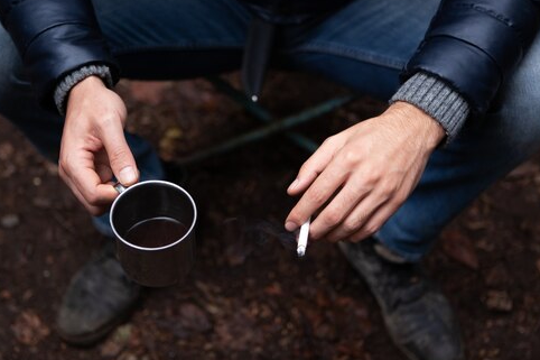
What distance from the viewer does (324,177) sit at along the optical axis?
1747 mm

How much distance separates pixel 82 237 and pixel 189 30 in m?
1.02

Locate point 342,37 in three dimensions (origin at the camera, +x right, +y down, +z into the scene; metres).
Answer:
(0.24, -0.47, 2.46)

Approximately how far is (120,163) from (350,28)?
101 centimetres

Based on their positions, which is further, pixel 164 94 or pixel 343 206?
pixel 164 94

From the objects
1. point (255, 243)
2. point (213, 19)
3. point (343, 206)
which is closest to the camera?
point (343, 206)

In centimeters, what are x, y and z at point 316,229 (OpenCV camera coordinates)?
(11, 12, 178)

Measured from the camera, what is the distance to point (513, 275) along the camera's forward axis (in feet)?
9.65

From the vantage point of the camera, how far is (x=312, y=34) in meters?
2.51

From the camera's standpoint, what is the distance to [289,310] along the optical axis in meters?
2.83

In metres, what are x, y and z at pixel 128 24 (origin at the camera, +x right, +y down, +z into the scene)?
(-0.46, -0.50, 2.40)

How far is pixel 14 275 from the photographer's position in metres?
2.87

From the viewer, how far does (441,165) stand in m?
2.39

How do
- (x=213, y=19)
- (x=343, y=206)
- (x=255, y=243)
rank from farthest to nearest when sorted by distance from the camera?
(x=255, y=243) → (x=213, y=19) → (x=343, y=206)

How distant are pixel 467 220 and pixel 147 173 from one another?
53.9 inches

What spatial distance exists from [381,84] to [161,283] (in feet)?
3.32

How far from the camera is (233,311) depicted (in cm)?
283

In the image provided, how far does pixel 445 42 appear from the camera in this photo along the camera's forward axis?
1961 mm

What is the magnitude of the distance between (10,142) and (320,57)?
1.53 metres

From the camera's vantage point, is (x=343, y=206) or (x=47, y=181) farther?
(x=47, y=181)

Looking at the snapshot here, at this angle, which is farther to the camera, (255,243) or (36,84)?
(255,243)

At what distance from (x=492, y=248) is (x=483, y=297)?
9.3 inches

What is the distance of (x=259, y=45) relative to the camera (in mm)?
2471
